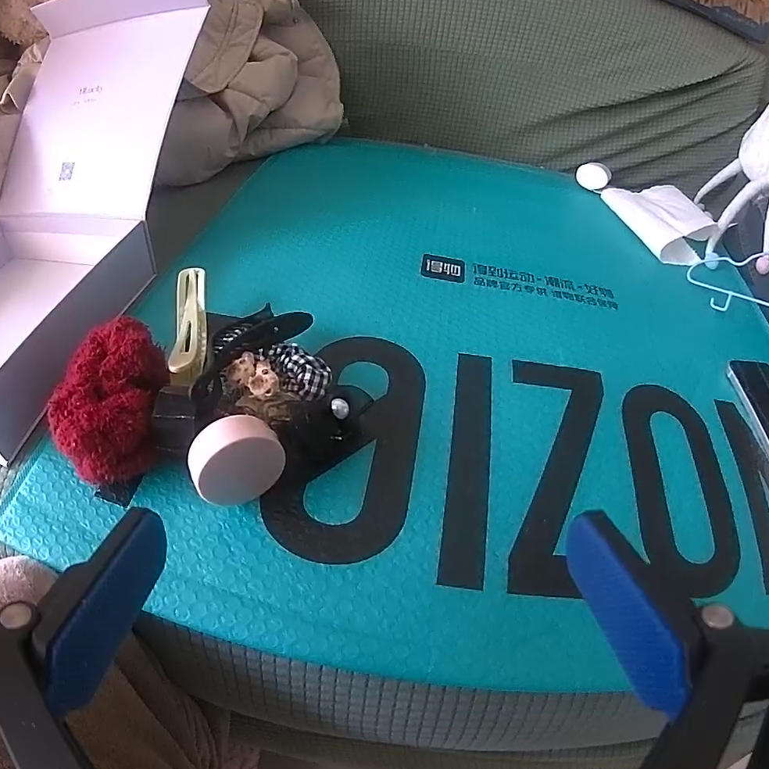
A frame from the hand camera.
Does a 0.9 inches opening suffice to grasp the round pink case located at (237, 457) across its width? No.
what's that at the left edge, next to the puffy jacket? open white box
what is distance of the teal mailer located at (446, 314) to the camera
In inches, please. Reply in plain English. The z-distance from the camera to the teal mailer located at (446, 314) is 15.0 inches.
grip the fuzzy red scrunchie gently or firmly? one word gently
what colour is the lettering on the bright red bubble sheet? black, but the sheet is teal
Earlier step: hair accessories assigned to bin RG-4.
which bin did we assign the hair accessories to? bin RG-4
